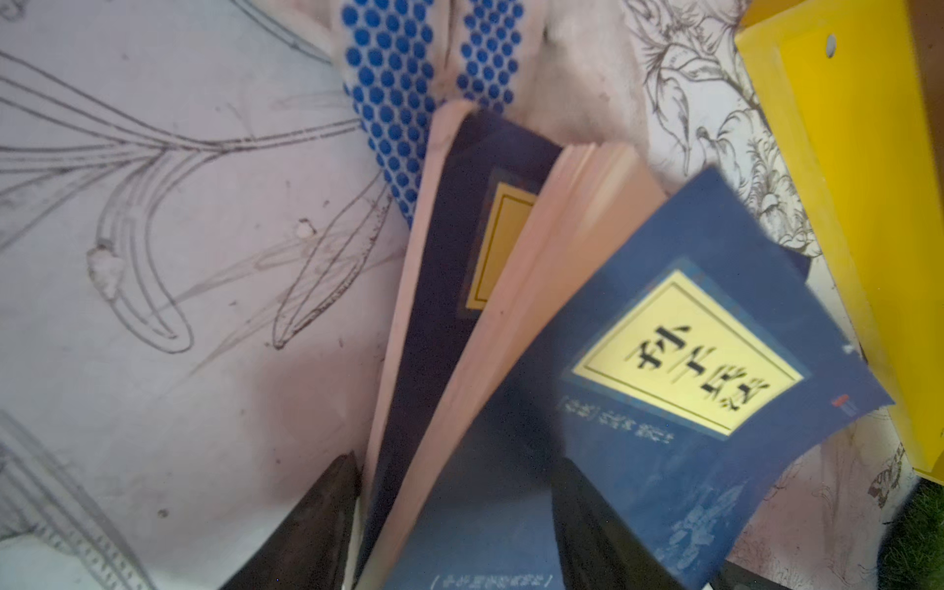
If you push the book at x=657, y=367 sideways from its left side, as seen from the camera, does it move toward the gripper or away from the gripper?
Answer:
away from the gripper
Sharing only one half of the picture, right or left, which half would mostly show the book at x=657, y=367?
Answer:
right
